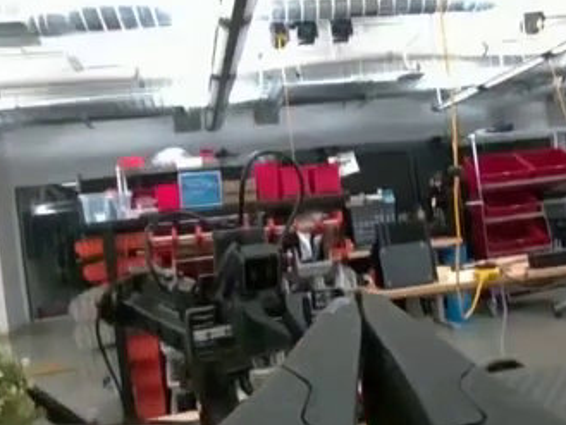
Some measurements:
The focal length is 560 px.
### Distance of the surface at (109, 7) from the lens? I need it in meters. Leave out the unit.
4.00

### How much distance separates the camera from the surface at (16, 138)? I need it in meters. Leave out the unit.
4.97

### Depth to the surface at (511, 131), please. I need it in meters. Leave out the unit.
4.87

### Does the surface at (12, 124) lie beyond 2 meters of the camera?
Yes.

